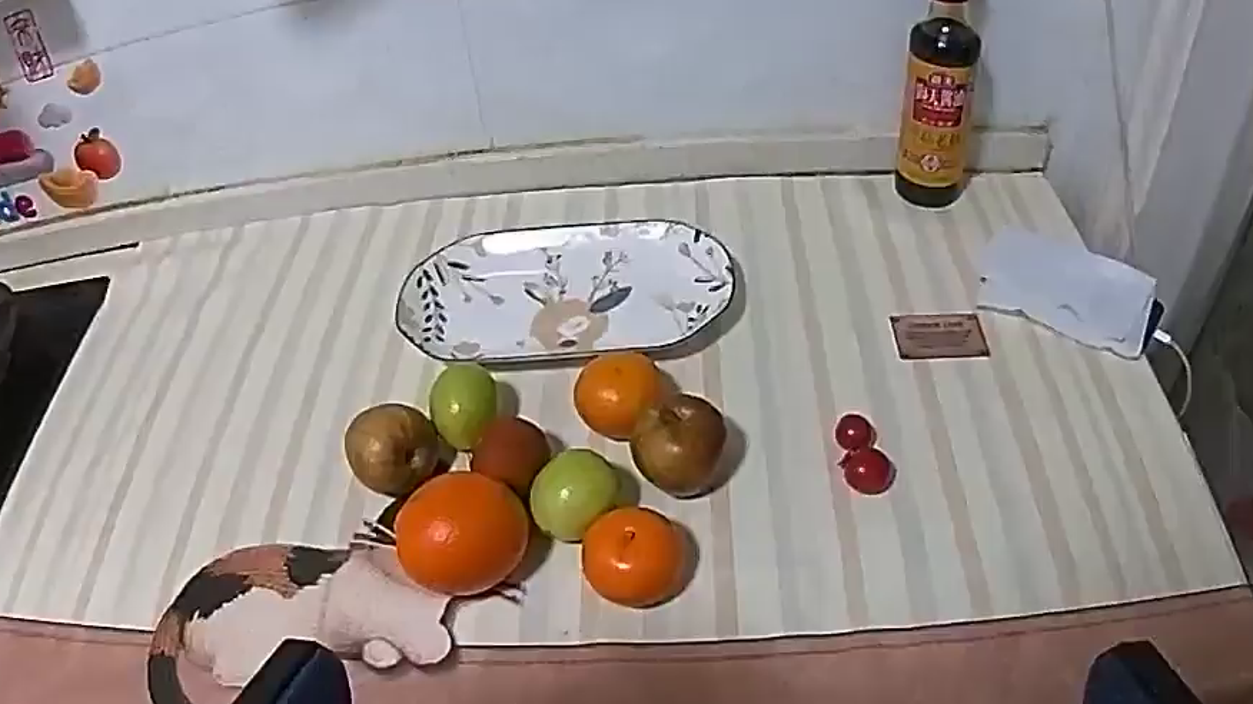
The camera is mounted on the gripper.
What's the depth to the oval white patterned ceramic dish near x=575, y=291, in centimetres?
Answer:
Estimated at 72.6cm.
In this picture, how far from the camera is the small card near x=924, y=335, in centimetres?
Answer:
Its depth is about 69.5cm.
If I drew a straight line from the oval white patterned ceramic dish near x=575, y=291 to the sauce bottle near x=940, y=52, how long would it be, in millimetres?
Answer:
About 367mm apart.
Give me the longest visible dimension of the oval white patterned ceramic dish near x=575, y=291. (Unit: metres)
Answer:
It measures roughly 0.281m.
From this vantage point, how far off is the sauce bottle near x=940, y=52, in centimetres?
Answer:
Its depth is about 69.2cm.
